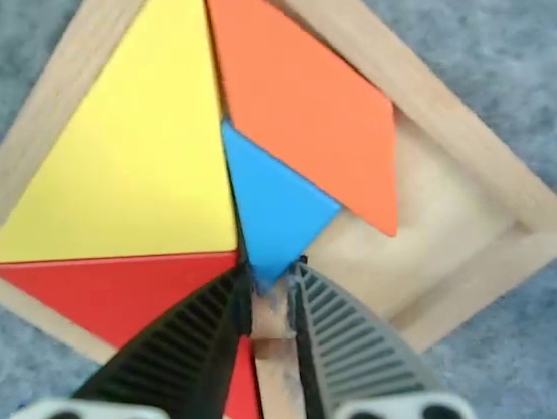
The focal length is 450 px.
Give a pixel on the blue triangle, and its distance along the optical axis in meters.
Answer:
(271, 204), 0.116 meters

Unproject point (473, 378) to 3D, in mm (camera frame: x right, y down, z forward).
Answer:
(63, 54, 149)

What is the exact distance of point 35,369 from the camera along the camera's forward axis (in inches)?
6.07

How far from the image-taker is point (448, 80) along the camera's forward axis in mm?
108

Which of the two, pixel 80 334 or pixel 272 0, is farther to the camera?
pixel 80 334

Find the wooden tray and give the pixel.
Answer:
(469, 148)

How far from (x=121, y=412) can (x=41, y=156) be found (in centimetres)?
6.8

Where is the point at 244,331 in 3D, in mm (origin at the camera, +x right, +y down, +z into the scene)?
(-9, 33, 122)

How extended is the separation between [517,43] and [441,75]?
0.017 metres

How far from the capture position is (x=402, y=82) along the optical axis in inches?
4.06

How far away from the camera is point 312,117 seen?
0.343ft

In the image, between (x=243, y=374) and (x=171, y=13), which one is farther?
(x=243, y=374)

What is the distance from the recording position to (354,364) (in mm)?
88

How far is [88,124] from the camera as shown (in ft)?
0.351

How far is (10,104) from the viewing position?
11.4cm

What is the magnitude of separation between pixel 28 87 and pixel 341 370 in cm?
9.9

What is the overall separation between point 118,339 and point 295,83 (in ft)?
0.305

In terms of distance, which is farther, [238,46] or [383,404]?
[238,46]

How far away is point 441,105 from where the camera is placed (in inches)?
4.15
